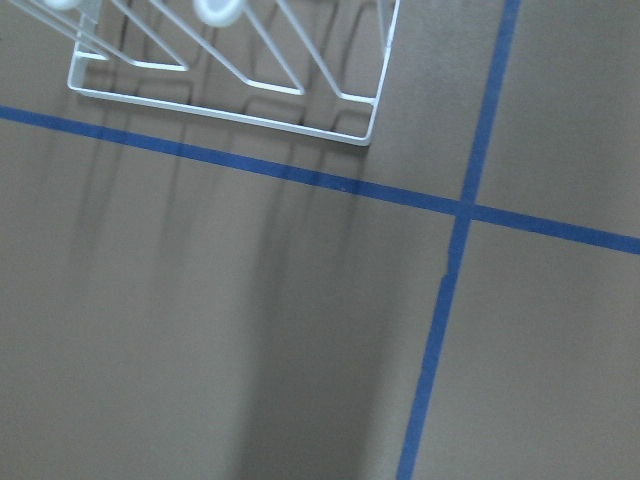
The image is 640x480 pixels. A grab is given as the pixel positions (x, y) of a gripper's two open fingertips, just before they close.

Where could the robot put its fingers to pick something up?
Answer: [[209, 79], [228, 38]]

